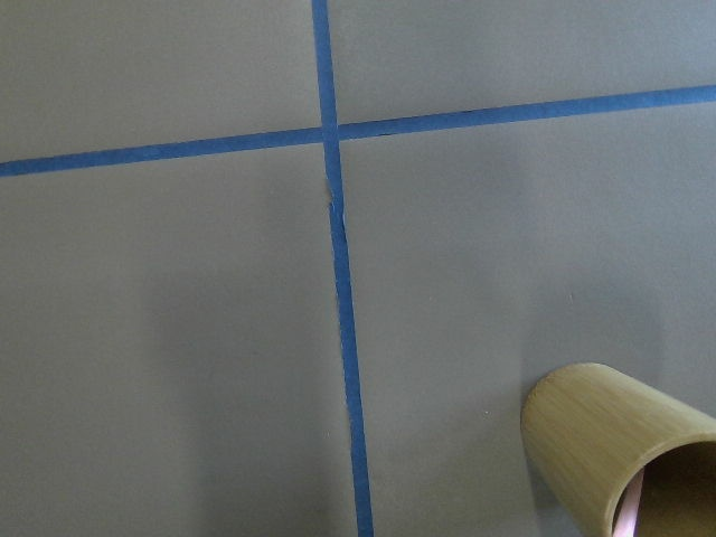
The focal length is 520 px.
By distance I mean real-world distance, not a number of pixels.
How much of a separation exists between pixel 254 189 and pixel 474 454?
223 millimetres

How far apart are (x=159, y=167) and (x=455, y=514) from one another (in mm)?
297

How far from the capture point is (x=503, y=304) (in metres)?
0.330

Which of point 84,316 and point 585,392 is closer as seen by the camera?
point 585,392

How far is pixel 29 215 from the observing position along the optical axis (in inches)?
13.61

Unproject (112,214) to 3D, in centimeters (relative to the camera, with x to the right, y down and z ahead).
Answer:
(-16.4, -3.5, 34.3)

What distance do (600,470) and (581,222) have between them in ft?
0.538

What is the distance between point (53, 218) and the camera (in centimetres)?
34.5

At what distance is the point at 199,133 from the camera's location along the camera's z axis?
33.9cm

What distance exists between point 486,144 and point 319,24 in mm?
133

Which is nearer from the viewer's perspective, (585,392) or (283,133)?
(585,392)

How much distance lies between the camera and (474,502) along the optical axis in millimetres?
332

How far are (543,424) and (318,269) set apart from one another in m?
0.163

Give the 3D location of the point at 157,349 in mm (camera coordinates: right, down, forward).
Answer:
(-134, 55, 342)

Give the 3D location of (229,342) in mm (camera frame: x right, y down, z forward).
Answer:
(-85, 50, 340)

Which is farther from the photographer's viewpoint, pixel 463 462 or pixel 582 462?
pixel 463 462

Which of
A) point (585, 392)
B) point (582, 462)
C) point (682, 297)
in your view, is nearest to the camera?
point (582, 462)

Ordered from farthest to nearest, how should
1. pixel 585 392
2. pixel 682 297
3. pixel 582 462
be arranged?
pixel 682 297, pixel 585 392, pixel 582 462

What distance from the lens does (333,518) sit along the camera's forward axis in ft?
1.105

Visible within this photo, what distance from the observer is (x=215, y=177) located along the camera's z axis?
1.112ft

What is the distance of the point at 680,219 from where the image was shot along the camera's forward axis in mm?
324

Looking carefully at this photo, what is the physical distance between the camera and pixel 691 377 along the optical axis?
0.324 m

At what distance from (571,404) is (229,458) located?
215 millimetres
